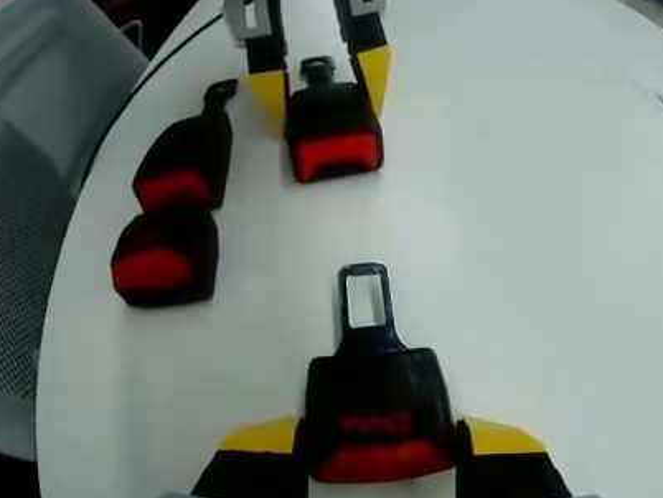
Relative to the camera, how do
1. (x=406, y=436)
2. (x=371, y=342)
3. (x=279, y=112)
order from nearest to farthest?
(x=406, y=436) < (x=371, y=342) < (x=279, y=112)

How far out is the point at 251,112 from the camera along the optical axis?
0.815 ft

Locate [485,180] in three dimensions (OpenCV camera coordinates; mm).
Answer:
(91, -42, 192)

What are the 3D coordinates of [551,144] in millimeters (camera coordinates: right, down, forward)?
(157, -80, 210)

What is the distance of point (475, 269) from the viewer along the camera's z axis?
0.158 metres

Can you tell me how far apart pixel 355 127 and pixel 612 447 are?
20.2 cm

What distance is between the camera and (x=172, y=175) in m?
0.165

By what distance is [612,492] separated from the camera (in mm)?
86

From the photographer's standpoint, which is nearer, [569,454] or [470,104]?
[569,454]

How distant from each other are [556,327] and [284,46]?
21.0 cm

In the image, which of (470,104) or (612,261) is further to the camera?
(470,104)

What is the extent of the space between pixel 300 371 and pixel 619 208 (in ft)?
0.732

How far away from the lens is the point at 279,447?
84mm

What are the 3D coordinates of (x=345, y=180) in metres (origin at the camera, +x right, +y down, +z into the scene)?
(0.008, -0.039, 0.198)

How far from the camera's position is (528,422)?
0.374 ft

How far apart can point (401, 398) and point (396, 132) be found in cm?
17.2

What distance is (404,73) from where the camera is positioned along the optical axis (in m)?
0.263

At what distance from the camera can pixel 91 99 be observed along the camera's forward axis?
28.4 cm

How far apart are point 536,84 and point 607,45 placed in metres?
0.258

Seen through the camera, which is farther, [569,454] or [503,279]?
[503,279]

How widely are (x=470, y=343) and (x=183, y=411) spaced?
0.423ft

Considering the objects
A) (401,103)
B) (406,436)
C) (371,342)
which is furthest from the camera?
(401,103)

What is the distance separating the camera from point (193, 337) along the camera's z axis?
0.151 meters
